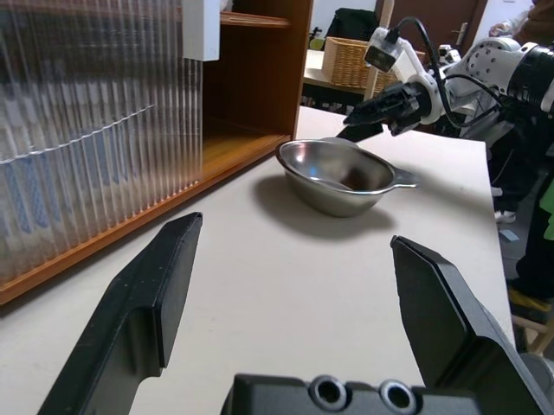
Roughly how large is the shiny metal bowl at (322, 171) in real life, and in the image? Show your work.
Actual size ≈ 12.1 cm
Endpoints: (277, 150), (380, 198)
Apparent size = √((380 − 277)² + (198 − 150)²) = 114 px
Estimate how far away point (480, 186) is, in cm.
47.3
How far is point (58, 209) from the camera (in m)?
0.212
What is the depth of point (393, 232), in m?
0.339
